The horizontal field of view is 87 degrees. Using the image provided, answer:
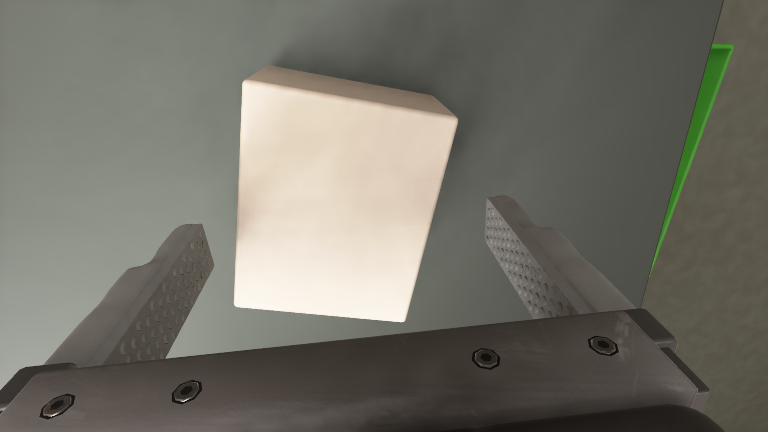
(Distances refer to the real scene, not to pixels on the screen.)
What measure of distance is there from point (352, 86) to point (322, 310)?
10.1 cm

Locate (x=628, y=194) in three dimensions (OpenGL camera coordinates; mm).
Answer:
(140, 12, -231)

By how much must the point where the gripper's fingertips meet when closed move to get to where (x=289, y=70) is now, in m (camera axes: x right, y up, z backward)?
(-0.028, 0.071, -0.017)

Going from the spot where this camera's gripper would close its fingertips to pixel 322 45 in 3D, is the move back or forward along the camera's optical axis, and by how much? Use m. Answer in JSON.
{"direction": "forward", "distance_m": 0.020}

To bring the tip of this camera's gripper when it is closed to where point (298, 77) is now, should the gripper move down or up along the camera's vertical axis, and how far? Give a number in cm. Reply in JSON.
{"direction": "up", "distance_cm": 6.3}

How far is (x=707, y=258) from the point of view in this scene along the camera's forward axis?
1.254 m

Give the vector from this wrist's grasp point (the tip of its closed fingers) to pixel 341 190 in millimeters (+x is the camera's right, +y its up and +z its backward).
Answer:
(-3, 16, 2)

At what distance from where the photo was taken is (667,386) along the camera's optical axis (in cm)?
6.2

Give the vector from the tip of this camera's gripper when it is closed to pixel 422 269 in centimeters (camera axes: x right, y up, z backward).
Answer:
(3.7, -2.6, -7.8)

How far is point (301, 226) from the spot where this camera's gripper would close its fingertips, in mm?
20

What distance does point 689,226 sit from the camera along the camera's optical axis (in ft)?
3.922

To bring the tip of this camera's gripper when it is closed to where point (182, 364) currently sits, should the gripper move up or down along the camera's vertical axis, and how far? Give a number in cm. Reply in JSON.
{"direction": "down", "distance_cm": 2.0}

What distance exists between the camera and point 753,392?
1562 mm

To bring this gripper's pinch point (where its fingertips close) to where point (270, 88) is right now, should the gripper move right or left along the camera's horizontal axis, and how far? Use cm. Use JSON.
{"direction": "left", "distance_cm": 2.6}

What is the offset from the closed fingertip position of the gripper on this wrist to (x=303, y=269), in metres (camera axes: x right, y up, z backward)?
(-0.021, -0.017, -0.013)

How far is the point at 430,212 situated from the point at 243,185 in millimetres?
76

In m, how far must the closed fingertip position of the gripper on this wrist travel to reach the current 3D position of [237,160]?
0.079

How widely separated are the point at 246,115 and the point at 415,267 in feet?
0.307

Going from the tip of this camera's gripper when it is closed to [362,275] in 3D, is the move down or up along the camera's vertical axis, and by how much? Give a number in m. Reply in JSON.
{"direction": "down", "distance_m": 0.020}

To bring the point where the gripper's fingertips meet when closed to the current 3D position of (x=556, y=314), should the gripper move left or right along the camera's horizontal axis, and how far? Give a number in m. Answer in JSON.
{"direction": "right", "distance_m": 0.060}
